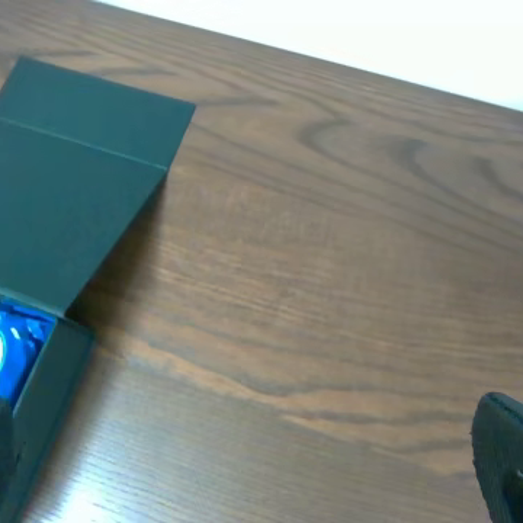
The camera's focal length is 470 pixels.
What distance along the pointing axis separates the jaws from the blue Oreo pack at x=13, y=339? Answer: It's 0.205 m.
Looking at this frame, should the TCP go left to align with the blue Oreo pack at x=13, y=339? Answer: Yes
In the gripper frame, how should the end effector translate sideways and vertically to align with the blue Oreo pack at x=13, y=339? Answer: It's 0.159 m left and 0.118 m down in the gripper's frame.
